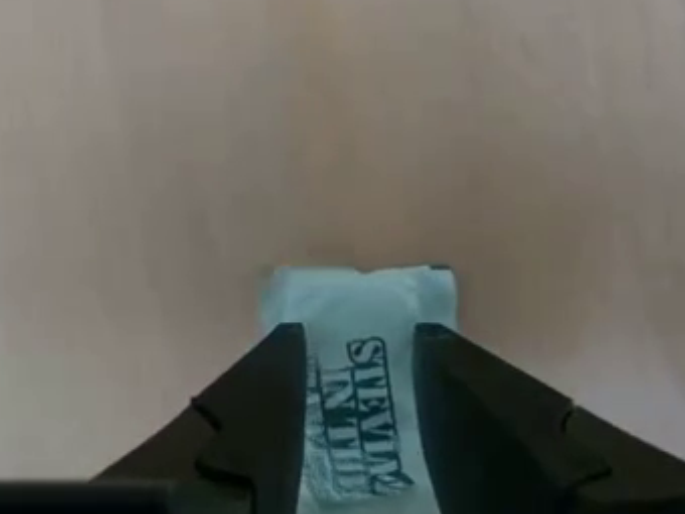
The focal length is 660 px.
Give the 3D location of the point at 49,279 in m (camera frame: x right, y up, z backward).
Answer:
(-0.058, -0.004, -0.123)

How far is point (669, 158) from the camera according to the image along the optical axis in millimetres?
112

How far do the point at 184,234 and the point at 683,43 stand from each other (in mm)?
89

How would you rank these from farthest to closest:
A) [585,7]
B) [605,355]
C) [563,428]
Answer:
[605,355] → [585,7] → [563,428]

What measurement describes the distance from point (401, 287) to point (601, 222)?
3.7cm

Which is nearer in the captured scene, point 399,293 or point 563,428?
point 563,428

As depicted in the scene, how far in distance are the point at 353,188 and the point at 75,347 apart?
65 mm

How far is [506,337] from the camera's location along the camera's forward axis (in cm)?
12.3

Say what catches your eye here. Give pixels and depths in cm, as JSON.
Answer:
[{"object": "printed teal packet", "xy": [355, 325], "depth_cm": 11.4}]

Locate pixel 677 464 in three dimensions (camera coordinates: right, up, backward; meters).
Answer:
(0.032, -0.020, -0.064)

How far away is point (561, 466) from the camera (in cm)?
6.3

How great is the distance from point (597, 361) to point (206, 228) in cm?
7.6

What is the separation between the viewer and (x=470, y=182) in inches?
4.45

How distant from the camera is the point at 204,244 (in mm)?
119

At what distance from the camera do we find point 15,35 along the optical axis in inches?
4.29

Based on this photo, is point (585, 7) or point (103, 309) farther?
point (103, 309)

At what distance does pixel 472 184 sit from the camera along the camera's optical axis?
0.371 ft

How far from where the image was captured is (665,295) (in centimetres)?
12.0
